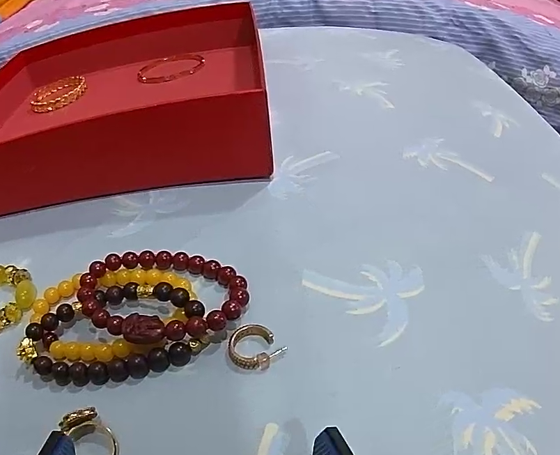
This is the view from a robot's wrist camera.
farther from viewpoint the spot at column 245, row 276 vs the spot at column 382, row 446: The spot at column 245, row 276
farther from viewpoint the spot at column 191, row 68 vs the spot at column 99, row 321: The spot at column 191, row 68
farther from viewpoint the spot at column 57, row 357 vs the spot at column 214, row 221: The spot at column 214, row 221
Euclidean the spot at column 191, row 68–the spot at column 90, row 428: 32 cm
measured depth of the spot at column 90, row 428: 13 cm
